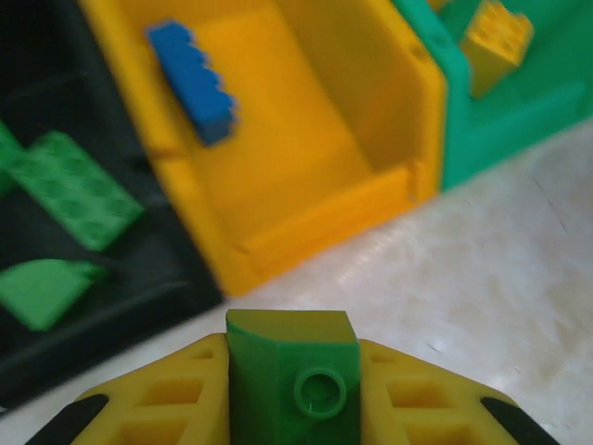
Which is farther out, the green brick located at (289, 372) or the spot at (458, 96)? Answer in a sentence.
Depth comparison of the green brick located at (289, 372) and the spot at (458, 96): the farther is the spot at (458, 96).
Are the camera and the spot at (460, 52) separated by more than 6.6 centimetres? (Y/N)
Y.
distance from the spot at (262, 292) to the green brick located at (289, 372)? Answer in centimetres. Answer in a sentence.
distance from the spot at (262, 292) to the green brick located at (289, 372) is roughly 13.4 centimetres
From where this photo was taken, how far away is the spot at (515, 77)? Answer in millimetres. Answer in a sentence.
From the viewpoint of this photo, the spot at (515, 77) is 243 millimetres away.
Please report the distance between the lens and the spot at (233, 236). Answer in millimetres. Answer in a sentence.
Looking through the camera, the spot at (233, 236) is about 204 millimetres away.
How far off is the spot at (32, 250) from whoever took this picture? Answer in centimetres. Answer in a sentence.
The spot at (32, 250) appears at a camera distance of 19.4 centimetres.
